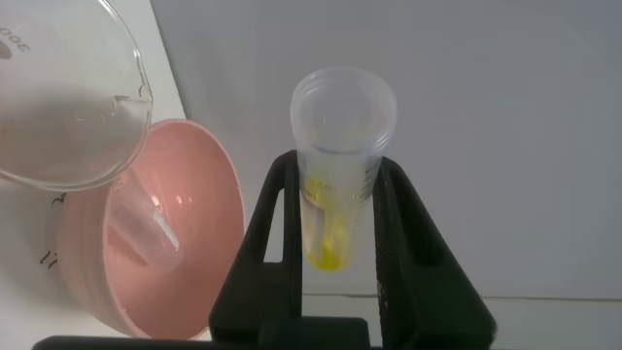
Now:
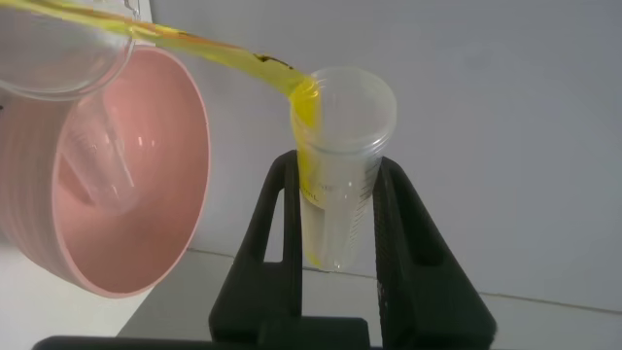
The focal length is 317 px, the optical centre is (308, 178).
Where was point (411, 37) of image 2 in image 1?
[406, 52]
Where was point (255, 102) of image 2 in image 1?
[274, 145]
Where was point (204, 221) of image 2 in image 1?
hidden
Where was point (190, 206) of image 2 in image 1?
[230, 252]
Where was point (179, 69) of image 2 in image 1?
[198, 133]
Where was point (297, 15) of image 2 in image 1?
[296, 59]
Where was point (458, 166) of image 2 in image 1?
[487, 164]
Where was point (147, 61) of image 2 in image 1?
[170, 133]
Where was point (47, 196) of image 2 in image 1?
[101, 265]
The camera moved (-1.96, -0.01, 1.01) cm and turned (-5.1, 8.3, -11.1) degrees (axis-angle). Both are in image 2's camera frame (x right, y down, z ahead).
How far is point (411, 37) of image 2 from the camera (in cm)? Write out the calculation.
Match in image 1: (406, 52)
Lens distortion: small
With the camera's turn undone = (406, 52) rotated by (5.1, -8.3, 11.1) degrees = (385, 41)
Parallax in x = 385 - 411 = -26 px
Pixels from centre = 385 - 308 = 77 px
Depth = (focal length × move right - pixels from centre × move ahead) / parallax = (317 × (-1.96) - 77 × 1.01) / (-26) = (-621.32 - 77.77) / (-26) = -699.09 / (-26) = 26.9 cm
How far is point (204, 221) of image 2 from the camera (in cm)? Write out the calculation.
Match in image 1: hidden, so can't triangulate
Estimated depth ≈ 38.4 cm
